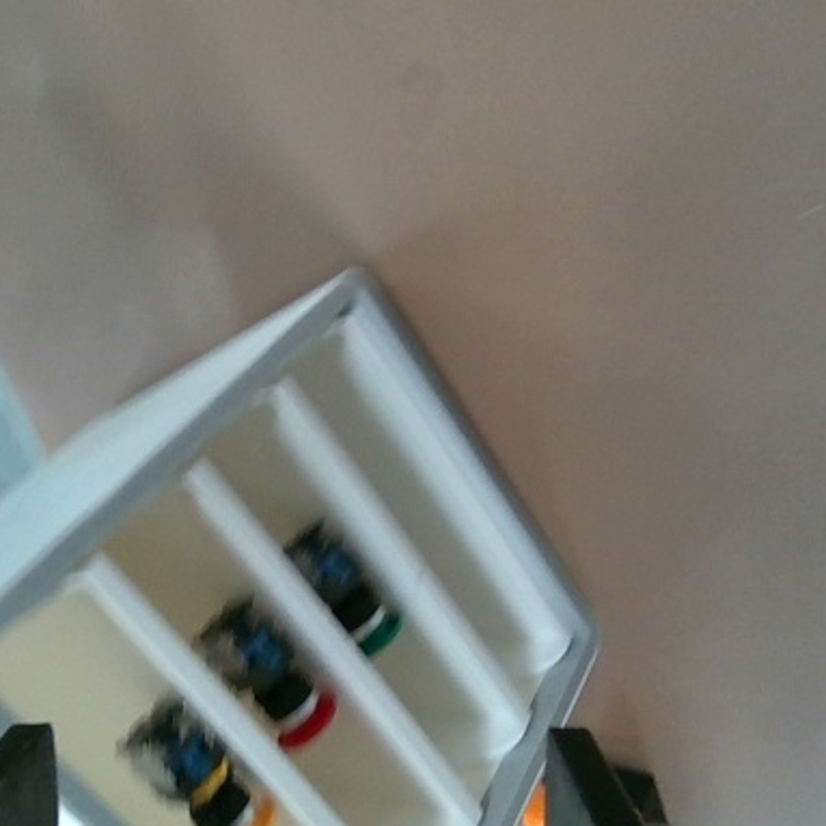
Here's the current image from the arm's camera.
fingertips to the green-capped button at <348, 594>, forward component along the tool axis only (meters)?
The green-capped button at <348, 594> is 0.312 meters ahead.
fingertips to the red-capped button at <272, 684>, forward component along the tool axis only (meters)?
The red-capped button at <272, 684> is 0.265 meters ahead.
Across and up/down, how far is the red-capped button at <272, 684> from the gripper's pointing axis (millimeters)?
To center the red-capped button at <272, 684> on the tool axis, the gripper moves 32 millimeters left and 79 millimeters down.
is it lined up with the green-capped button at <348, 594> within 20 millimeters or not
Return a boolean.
false
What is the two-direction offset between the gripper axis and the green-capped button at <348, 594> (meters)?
It's 0.006 meters right and 0.043 meters down in the gripper's frame.
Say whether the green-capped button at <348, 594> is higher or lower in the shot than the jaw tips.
In the shot, the green-capped button at <348, 594> appears higher than the jaw tips.
